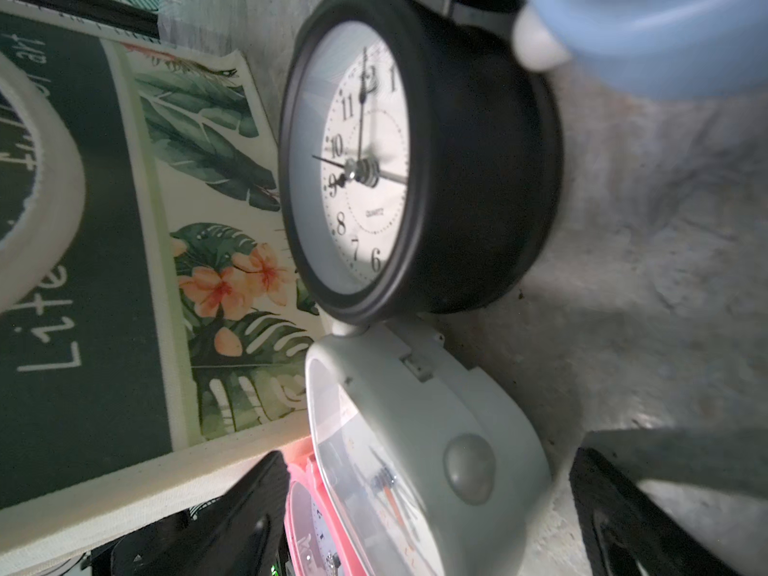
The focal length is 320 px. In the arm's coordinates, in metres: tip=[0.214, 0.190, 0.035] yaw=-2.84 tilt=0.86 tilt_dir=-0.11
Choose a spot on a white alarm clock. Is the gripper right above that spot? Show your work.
White alarm clock: at (424, 438)
Spot straight below the gripper: (494, 424)
Error right in the image ≈ 0.007 m (measured in the arm's xy plane; from this camera angle, the point appears left of the landing spot)
Error up in the image ≈ 0.016 m (measured in the arm's xy plane; from this camera angle, the point appears below the landing spot)
Image right, in the arm's axes = (cos(yaw), sin(yaw)) = (cos(-2.84), sin(-2.84)) = (-0.955, -0.297)
Image up, in the arm's axes = (-sin(yaw), cos(yaw)) = (0.297, -0.955)
Move = error right * image right + error up * image up = 0.007 * (-0.955, -0.297) + 0.016 * (0.297, -0.955) = (-0.002, -0.017) m
Goal = tip + move = (0.214, 0.190) + (-0.002, -0.017) = (0.212, 0.173) m
Distance to move = sqrt((-0.002)^2 + (-0.017)^2) = 0.017 m
Lined up (within 0.02 m)? 0.017 < 0.02, so yes
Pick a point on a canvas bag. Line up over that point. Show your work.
Canvas bag: at (215, 174)
Spot straight below the gripper: (494, 424)
Error right in the image ≈ -0.173 m
Error up in the image ≈ 0.096 m
Image right, in the arm's axes = (cos(yaw), sin(yaw)) = (cos(-2.84), sin(-2.84)) = (-0.955, -0.297)
Image up, in the arm's axes = (-sin(yaw), cos(yaw)) = (0.297, -0.955)
Move = error right * image right + error up * image up = -0.173 * (-0.955, -0.297) + 0.096 * (0.297, -0.955) = (0.194, -0.040) m
Goal = tip + move = (0.214, 0.190) + (0.194, -0.040) = (0.408, 0.150) m
Distance to move = sqrt(0.194^2 + (-0.040)^2) = 0.198 m
Lined up to begin with (within 0.02 m)? 0.198 >= 0.02, so no
